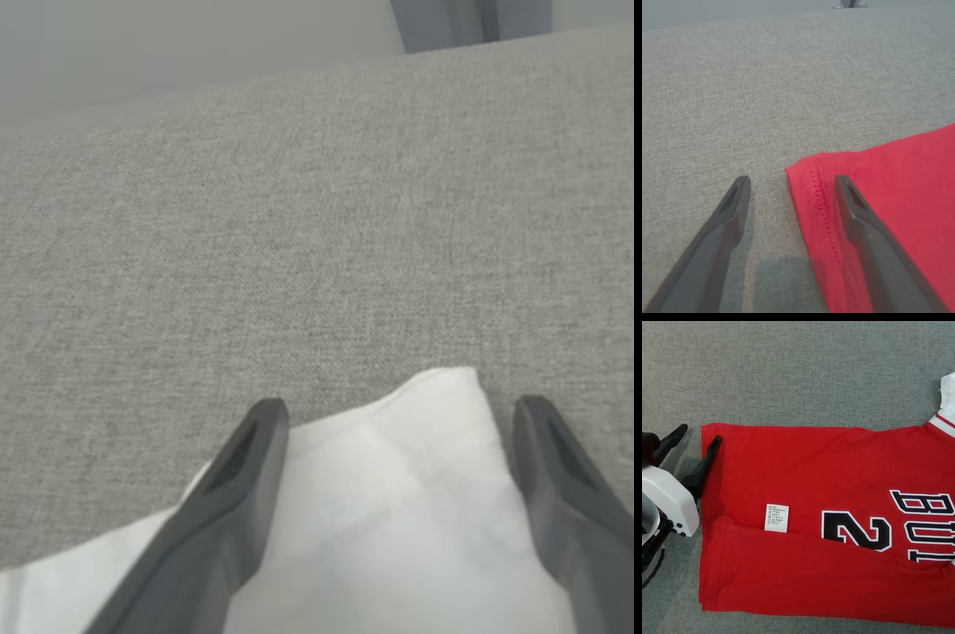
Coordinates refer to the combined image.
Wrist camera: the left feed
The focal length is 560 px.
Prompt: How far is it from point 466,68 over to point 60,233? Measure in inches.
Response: ~4.6 inches

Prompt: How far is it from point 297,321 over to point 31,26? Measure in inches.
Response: ~20.5 inches

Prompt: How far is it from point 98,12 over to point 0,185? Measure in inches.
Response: ~14.3 inches

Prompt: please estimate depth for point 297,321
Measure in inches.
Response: ~4.6 inches

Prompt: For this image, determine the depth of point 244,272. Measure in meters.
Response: ~0.130 meters

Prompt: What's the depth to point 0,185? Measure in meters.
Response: ~0.196 meters

